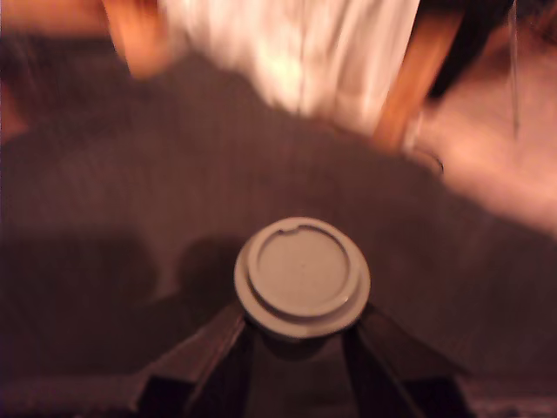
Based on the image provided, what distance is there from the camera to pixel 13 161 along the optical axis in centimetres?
22.5

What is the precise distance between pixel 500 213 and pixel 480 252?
37 mm

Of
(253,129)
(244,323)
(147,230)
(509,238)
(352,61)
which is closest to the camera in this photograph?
(244,323)

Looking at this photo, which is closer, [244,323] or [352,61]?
[244,323]

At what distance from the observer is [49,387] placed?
2.17 inches

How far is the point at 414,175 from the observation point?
24.8 centimetres

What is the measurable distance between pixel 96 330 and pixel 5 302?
0.145 feet

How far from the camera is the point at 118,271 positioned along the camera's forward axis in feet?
0.622

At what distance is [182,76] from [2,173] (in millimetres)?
130

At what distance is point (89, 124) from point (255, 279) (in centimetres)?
20.0

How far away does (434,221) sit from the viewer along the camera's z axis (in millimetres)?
229

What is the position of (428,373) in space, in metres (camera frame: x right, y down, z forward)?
(0.028, 0.031, 0.075)

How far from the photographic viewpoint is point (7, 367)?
0.159 meters

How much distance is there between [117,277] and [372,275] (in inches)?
4.98

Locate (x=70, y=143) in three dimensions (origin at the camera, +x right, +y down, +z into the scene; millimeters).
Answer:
(-127, -42, 238)

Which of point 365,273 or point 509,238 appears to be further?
point 509,238

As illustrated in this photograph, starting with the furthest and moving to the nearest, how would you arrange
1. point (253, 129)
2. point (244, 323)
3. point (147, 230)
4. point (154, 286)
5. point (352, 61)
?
1. point (352, 61)
2. point (253, 129)
3. point (147, 230)
4. point (154, 286)
5. point (244, 323)

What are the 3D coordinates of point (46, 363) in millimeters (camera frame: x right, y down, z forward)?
(-96, 62, 162)

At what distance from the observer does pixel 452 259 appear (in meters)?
0.216

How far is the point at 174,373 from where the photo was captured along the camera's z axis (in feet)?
0.253

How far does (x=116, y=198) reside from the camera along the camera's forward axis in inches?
8.54

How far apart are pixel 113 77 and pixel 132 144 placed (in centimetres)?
6.1

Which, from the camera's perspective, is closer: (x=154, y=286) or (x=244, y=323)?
(x=244, y=323)
